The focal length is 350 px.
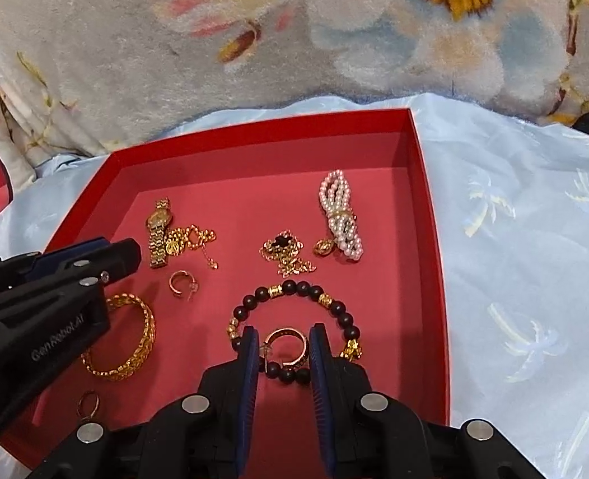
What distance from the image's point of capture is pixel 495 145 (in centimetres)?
22.8

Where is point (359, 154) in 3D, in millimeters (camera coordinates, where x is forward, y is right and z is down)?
(234, 45, -59)

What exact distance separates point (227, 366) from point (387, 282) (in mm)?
110

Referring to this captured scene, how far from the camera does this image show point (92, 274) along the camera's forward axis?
116 mm

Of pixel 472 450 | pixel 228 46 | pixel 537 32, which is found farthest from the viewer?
pixel 228 46

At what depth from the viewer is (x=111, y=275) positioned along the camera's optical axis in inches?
5.52

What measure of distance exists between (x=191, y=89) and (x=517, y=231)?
326mm

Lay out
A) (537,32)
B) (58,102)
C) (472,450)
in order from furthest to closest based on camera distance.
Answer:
(58,102)
(537,32)
(472,450)

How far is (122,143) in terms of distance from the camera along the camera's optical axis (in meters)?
0.41

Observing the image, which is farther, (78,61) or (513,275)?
(78,61)

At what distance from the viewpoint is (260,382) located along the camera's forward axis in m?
0.16

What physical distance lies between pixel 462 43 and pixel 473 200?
0.14 m

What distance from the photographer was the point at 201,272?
0.21m

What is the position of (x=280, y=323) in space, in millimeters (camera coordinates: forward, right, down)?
(179, -7, 44)

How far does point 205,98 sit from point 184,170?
11.9cm

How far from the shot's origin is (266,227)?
227mm

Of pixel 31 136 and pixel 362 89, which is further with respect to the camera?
pixel 31 136

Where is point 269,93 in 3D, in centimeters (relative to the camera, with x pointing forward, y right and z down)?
(32.2, -2.4, -14.4)

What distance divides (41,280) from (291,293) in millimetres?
127

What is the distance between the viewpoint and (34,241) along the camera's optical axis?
29.2 cm

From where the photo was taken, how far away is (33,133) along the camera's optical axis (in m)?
0.42

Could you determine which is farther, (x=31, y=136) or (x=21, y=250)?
(x=31, y=136)

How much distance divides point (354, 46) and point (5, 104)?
1.845 ft
